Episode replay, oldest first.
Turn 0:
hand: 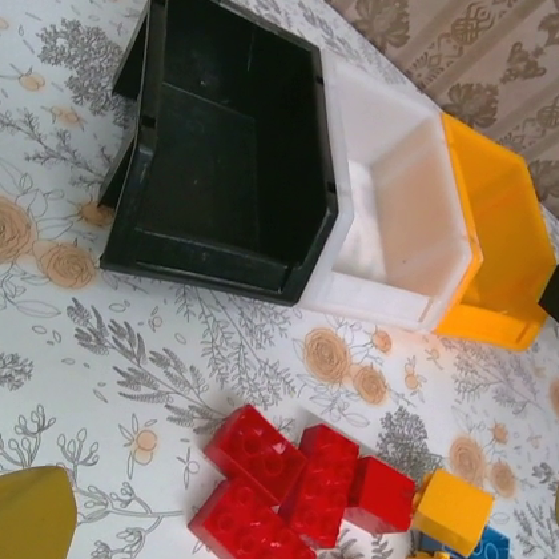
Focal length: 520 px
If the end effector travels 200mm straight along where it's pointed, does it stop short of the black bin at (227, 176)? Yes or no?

Yes.

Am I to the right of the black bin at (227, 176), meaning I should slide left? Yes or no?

Yes.

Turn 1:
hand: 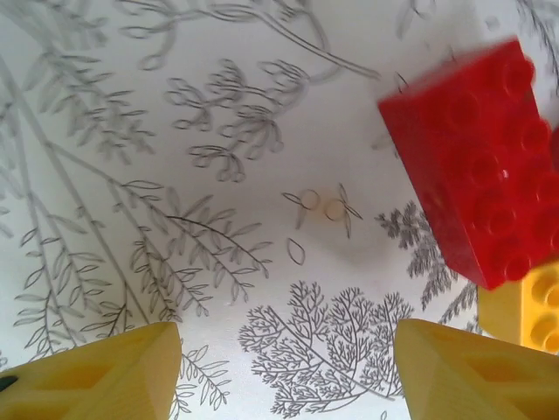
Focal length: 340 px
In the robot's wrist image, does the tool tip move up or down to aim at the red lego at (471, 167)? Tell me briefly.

Up, as the camera sees it.

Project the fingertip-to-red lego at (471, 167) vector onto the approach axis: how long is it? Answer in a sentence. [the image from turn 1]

The red lego at (471, 167) is 14mm ahead.

